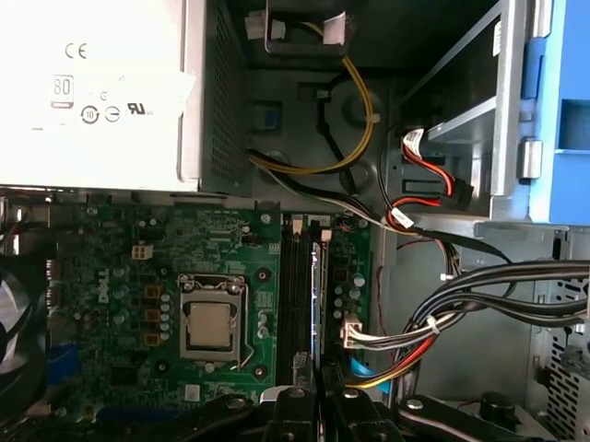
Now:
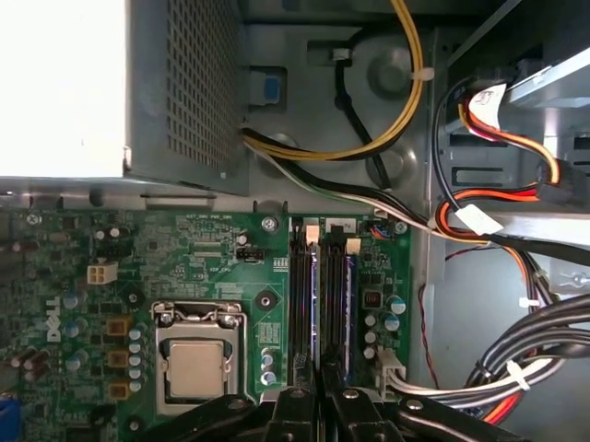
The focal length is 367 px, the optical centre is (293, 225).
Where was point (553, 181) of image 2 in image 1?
[448, 194]
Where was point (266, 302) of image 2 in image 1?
[263, 276]
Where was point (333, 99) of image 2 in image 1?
[315, 127]
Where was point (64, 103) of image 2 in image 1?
[172, 157]
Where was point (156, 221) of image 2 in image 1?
[182, 214]
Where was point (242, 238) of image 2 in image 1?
[246, 228]
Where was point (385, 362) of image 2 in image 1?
[348, 320]
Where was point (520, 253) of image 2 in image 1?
[444, 243]
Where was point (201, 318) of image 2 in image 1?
[214, 286]
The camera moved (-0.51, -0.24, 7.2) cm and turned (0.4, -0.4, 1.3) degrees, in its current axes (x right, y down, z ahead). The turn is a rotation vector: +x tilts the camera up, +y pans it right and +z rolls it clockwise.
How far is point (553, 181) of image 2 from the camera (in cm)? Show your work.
Same point in image 1: (448, 194)
Lens distortion: small
Corrected for the turn = (448, 194) rotated by (-0.4, 0.4, -1.3) degrees = (450, 193)
Shift in x = 450 − 553 = -103 px
Pixels from centre = 450 − 293 = 157 px
Depth = (focal length × move right − pixels from centre × move ahead) ÷ shift = (367 × (-0.51) − 157 × 7.2) ÷ (-103) = (-187.17 − 1130.4) ÷ (-103) = -1317.57 ÷ (-103) = 12.8 cm
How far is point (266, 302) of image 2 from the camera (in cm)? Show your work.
Same point in image 1: (263, 276)
Lens distortion: small
Corrected for the turn = (263, 276) rotated by (-0.4, 0.4, -1.3) degrees = (267, 279)
Shift in y = 279 − 302 = -23 px
Pixels from centre = 279 − 225 = 54 px
Depth = (focal length × move down − pixels from centre × move ahead) ÷ shift = (367 × (-0.24) − 54 × 7.2) ÷ (-23) = (-88.08 − 388.8) ÷ (-23) = -476.88 ÷ (-23) = 20.7 cm
